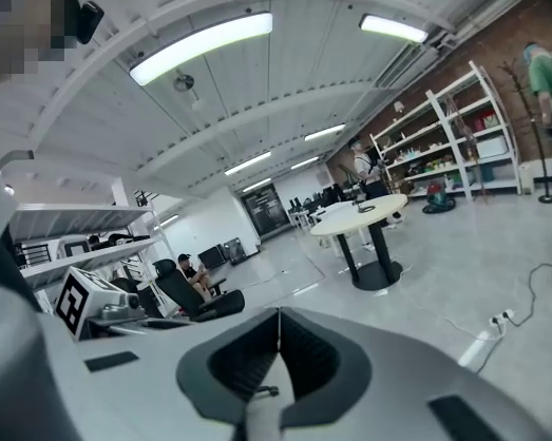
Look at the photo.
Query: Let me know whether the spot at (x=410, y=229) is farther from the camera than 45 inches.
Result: Yes
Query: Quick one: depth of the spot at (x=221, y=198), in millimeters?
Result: It's about 5032 millimeters away.
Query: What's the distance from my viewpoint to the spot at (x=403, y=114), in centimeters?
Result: 279.0 centimeters, roughly.
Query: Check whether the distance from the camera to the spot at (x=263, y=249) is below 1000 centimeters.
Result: Yes
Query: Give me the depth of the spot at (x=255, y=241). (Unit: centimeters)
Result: Roughly 515.5 centimeters.
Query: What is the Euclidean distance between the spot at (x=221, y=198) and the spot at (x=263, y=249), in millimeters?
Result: Around 2190 millimeters.
